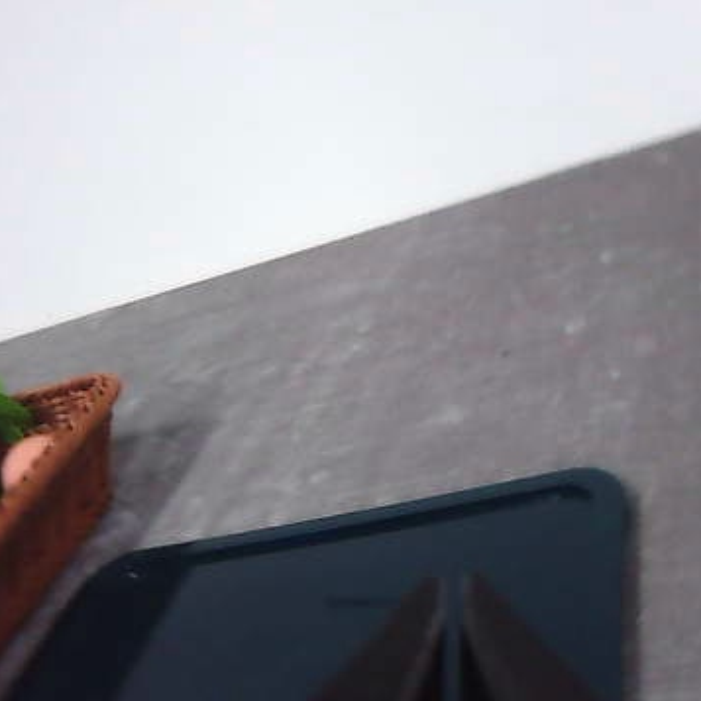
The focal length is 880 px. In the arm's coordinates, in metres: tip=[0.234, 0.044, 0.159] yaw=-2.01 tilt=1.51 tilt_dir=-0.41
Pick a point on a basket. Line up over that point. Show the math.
Basket: pixel (0, 546)
Where the gripper would land: below the image
Offset right in the image: about -0.248 m
Offset up in the image: about 0.235 m
Image right, in the arm's axes = (cos(yaw), sin(yaw)) = (cos(-2.01), sin(-2.01)) = (-0.425, -0.905)
Image up, in the arm's axes = (-sin(yaw), cos(yaw)) = (0.905, -0.425)
Move = offset right * image right + offset up * image up = -0.248 * (-0.425, -0.905) + 0.235 * (0.905, -0.425) = (0.318, 0.125) m
New position = tip + move = (0.234, 0.044) + (0.318, 0.125) = (0.552, 0.169) m
Length of the move = sqrt(0.318^2 + 0.125^2) = 0.342 m
Lined up before moving (within 0.02 m)? 0.342 >= 0.02, so no
